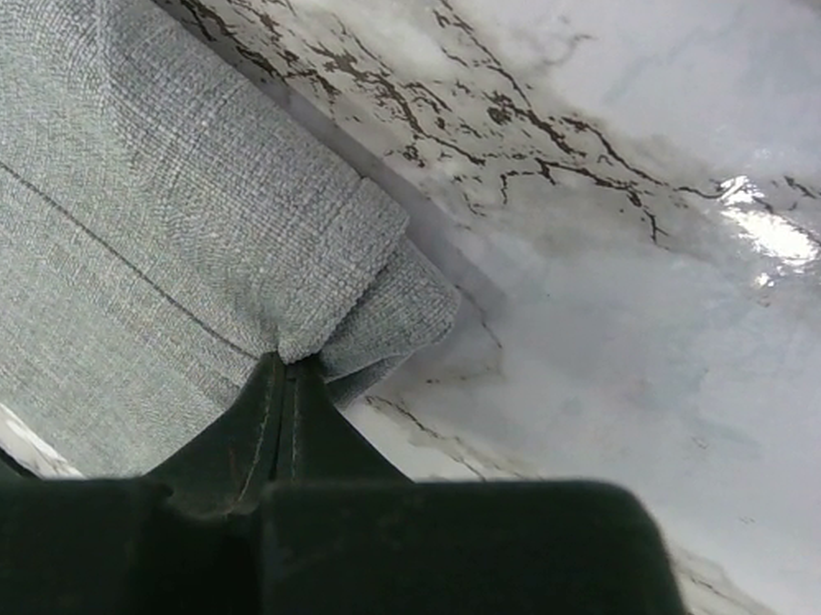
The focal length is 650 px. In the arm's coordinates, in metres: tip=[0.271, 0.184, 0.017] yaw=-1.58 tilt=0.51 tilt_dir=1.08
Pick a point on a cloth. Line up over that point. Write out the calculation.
Cloth: pixel (40, 176)
Where the gripper would land: (303, 350)
Offset right in the picture ≈ -0.062 m
Offset up in the picture ≈ 0.036 m
Picture right, in the arm's axes = (cos(yaw), sin(yaw)) = (cos(-1.58), sin(-1.58)) = (-0.009, -1.000)
Picture up, in the arm's axes = (-sin(yaw), cos(yaw)) = (1.000, -0.009)
Move = offset right * picture right + offset up * picture up = -0.062 * (-0.009, -1.000) + 0.036 * (1.000, -0.009) = (0.037, 0.062) m
New position = tip + move = (0.271, 0.184) + (0.037, 0.062) = (0.308, 0.246) m
Distance to move = sqrt(0.037^2 + 0.062^2) = 0.072 m
Lined up before moving (within 0.02 m)? 0.072 >= 0.02, so no
